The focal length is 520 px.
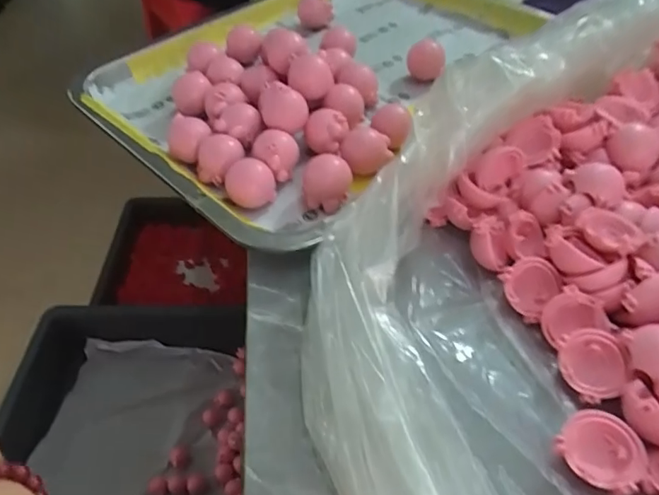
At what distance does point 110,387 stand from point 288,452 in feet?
2.617

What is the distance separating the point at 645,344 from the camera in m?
0.229

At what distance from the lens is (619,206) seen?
285 mm

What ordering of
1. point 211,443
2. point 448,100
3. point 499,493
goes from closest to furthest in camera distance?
point 499,493, point 448,100, point 211,443

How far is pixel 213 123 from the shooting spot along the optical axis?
1.155 feet

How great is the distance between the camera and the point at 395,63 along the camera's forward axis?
440 millimetres

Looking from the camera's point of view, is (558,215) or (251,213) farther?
(251,213)

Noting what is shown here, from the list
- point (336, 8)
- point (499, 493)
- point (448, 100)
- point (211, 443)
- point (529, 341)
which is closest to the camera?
point (499, 493)

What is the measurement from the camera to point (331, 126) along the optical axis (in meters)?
0.335

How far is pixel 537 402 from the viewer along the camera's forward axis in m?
0.238

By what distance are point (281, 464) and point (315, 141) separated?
0.209 metres

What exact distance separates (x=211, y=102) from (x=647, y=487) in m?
0.321

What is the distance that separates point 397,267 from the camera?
0.858 ft

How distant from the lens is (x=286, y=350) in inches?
10.04

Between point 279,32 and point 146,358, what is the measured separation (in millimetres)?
732

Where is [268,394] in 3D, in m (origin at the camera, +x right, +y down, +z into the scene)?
(-0.028, 0.068, 0.240)

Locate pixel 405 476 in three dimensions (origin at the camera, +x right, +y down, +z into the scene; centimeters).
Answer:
(2.8, 8.4, 19.2)

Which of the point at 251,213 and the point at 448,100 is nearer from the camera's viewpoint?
the point at 448,100

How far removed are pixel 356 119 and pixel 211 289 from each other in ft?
3.077

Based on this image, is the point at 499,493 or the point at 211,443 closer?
the point at 499,493

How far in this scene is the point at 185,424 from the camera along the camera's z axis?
0.869 m

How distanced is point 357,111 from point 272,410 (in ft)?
0.715

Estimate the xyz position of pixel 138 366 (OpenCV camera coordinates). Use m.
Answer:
(-0.345, 0.215, 0.932)
